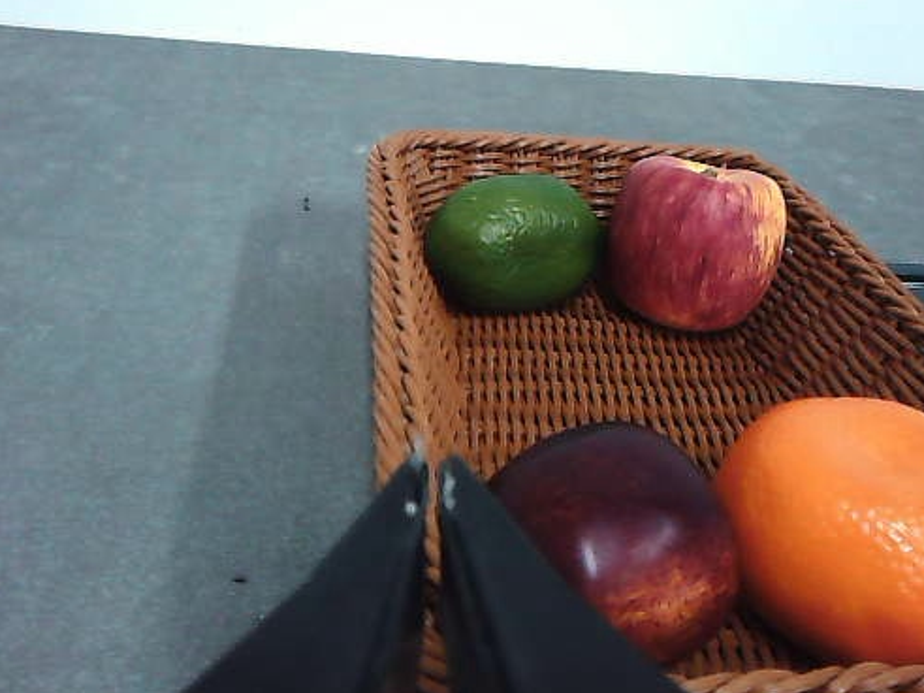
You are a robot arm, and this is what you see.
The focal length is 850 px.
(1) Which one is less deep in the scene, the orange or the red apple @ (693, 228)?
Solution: orange
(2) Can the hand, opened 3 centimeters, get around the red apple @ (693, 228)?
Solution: No.
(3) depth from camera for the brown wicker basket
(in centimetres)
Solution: 32.7
